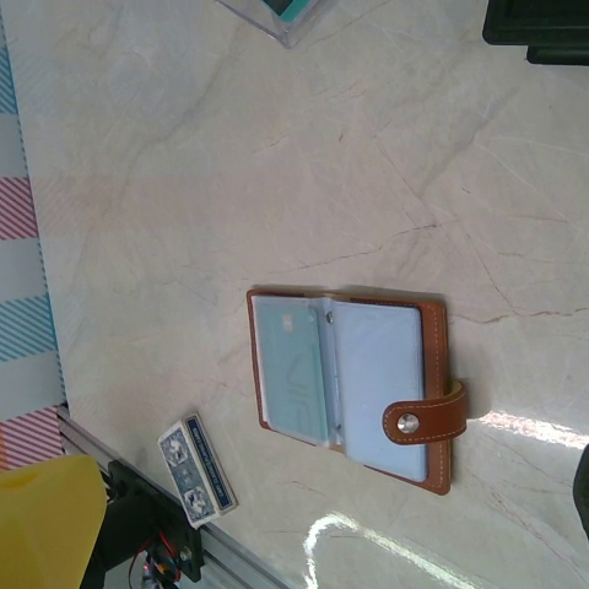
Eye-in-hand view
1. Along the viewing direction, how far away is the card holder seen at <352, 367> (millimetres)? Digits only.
276
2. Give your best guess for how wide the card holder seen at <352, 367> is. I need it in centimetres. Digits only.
9.9
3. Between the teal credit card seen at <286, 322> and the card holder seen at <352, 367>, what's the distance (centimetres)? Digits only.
5.9
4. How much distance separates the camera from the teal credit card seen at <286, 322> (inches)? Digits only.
12.2
